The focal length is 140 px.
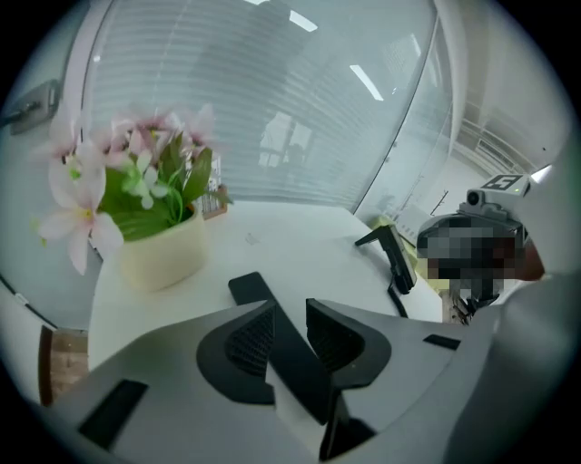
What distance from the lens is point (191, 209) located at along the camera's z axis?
14.6 centimetres

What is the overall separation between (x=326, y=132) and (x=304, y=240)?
1.111 ft

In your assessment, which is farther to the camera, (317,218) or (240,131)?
(317,218)

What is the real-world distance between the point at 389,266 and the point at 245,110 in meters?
0.55

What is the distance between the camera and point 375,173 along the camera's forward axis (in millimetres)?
617

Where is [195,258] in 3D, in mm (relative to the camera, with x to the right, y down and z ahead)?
(-123, 33, 156)

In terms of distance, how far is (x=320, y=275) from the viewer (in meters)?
0.24

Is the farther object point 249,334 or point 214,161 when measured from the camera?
point 214,161

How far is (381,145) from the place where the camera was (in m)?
0.51

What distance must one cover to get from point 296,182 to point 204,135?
13.35 inches

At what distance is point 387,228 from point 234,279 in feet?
1.16

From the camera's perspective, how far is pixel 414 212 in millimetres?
710

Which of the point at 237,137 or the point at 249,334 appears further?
the point at 237,137

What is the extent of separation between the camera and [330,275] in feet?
0.82

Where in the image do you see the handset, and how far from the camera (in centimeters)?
(255, 289), 15.9 centimeters

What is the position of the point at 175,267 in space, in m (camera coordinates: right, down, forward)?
(-0.132, 0.039, 0.128)

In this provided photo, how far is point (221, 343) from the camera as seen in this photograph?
4.9 centimetres

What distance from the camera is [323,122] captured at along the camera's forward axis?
13.00 inches
